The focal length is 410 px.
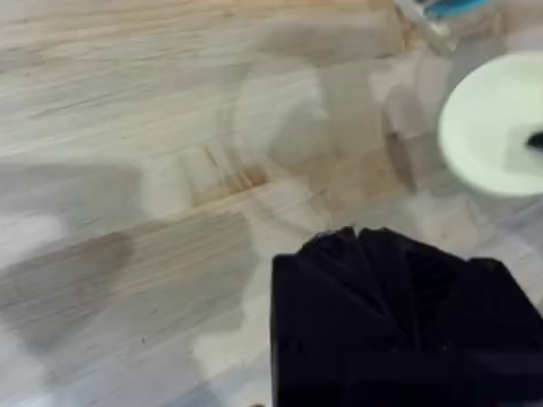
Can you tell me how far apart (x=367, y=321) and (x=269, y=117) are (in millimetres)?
267

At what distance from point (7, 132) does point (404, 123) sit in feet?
1.196

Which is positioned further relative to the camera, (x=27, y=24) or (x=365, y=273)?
(x=27, y=24)

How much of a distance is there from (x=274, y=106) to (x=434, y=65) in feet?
0.729

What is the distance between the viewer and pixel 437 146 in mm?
469

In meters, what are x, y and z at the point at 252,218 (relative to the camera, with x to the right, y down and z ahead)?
(-0.016, 0.013, 0.354)

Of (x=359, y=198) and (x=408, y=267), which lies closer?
(x=408, y=267)

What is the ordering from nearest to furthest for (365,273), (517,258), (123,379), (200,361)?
(365,273), (123,379), (200,361), (517,258)

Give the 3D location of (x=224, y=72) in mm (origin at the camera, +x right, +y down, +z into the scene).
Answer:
(-39, -109, 345)

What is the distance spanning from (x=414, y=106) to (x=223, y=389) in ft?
1.131

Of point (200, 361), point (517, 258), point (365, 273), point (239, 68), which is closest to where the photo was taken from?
point (365, 273)

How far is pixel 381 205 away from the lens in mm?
426

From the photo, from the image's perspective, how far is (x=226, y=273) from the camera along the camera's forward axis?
341mm

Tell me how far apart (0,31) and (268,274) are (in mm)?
264

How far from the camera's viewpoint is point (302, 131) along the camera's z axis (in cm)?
38.2

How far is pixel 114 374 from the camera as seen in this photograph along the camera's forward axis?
29.7cm

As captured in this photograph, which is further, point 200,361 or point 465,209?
point 465,209

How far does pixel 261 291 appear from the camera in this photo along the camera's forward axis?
356 millimetres

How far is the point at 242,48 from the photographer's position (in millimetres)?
354

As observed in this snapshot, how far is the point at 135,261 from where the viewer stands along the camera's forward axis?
1.004 feet

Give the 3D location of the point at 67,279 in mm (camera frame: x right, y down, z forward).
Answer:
(-142, 53, 284)

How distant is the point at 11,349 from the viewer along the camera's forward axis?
0.267 m
